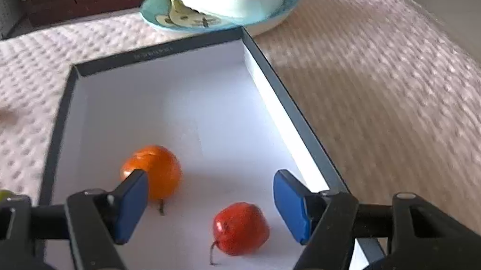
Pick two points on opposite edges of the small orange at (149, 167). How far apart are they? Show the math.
True size ≈ 3.6 cm
Endpoints: (133, 153), (175, 190)
Size in pixels = √((175 - 133)² + (190 - 153)²) = 56 px
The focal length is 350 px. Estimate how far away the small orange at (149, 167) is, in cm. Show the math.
Distance from the camera = focal length × true size / size in pixels = 350 × 3.6 / 56 = 22.5 cm
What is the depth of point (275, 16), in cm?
38.6
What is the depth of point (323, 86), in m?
0.314
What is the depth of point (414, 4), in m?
0.459
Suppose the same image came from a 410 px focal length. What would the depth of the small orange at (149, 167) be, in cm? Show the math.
Distance from the camera = focal length × true size / size in pixels = 410 × 3.6 / 56 = 26.4 cm
